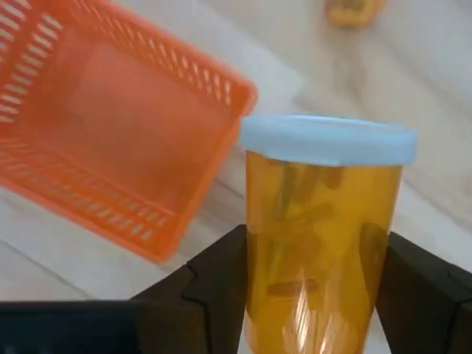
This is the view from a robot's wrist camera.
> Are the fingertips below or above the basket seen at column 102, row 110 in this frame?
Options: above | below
below
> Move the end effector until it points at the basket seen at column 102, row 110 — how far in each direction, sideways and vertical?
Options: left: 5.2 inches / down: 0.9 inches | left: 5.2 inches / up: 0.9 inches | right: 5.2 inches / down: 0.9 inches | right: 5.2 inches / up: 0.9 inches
left: 5.2 inches / up: 0.9 inches
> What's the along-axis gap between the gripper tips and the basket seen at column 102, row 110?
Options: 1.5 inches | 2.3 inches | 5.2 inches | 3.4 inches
5.2 inches
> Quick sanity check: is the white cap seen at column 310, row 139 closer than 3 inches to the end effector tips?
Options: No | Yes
Yes
